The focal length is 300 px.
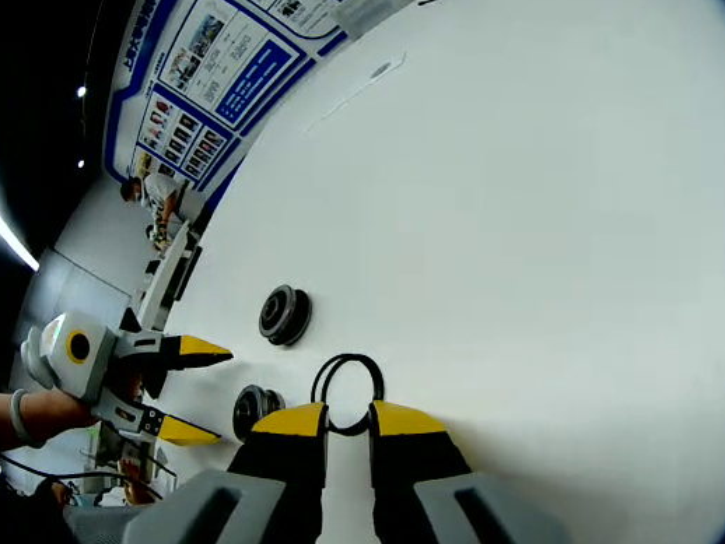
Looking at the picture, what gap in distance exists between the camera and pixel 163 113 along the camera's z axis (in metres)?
2.184

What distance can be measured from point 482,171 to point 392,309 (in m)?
0.093

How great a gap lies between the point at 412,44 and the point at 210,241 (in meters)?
0.612

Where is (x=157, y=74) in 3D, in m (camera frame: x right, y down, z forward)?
(-1.850, -1.801, 1.764)

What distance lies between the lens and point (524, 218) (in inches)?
4.77

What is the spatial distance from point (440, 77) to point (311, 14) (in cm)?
200.1

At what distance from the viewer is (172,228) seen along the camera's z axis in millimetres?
2000

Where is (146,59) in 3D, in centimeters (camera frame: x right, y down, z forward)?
(-191.7, -191.0, 159.3)

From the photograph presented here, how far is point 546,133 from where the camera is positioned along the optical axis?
0.128 metres

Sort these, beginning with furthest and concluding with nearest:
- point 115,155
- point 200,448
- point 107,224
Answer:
point 107,224 > point 115,155 > point 200,448

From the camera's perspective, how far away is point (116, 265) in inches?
119.52

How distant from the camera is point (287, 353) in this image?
20.1 centimetres

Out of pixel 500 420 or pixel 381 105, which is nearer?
pixel 500 420

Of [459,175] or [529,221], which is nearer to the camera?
[529,221]

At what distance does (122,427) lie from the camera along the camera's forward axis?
6.14 inches

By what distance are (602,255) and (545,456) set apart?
76 mm

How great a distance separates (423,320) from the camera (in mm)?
136

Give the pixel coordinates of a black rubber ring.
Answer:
[346, 358]
